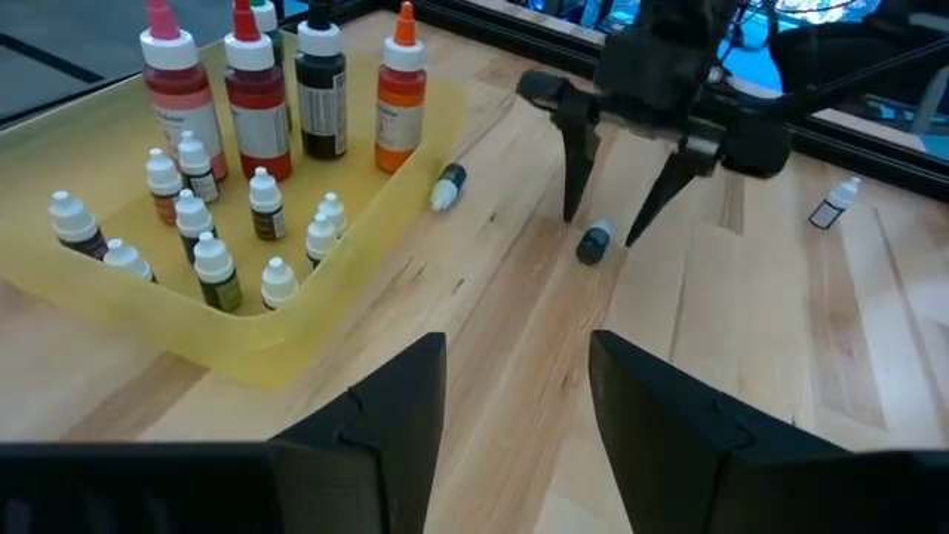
Along the gripper's own up/down axis, how far is the red-capped food coloring bottle at (252, 74) from the gripper's pointing line?
A: down 6.9 cm
B: up 6.9 cm
-> B
what's the forward distance to the small dark bottle at (321, 60) from the fingertips along the gripper's pointing direction
A: 25.7 cm
B: 51.6 cm
C: 36.4 cm
D: 18.2 cm
-> A
What lateral correction lines the TCP up with the orange bottle at (404, 76)?
A: left 6.1 cm
B: right 6.1 cm
-> A
L/R offset to the red-capped food coloring bottle at (252, 74) from the tips?
A: right 14.9 cm
B: left 14.9 cm
-> B
How much reach is still needed along the approach axis to get level with the red-capped food coloring bottle at (252, 74)?
A: 34.7 cm
B: 54.8 cm
C: 86.4 cm
D: 22.0 cm
-> D
Give the depth of the orange bottle at (404, 76) relative to the camera.
A: 5.4 cm
B: 18.0 cm
C: 9.9 cm
D: 32.7 cm
-> D
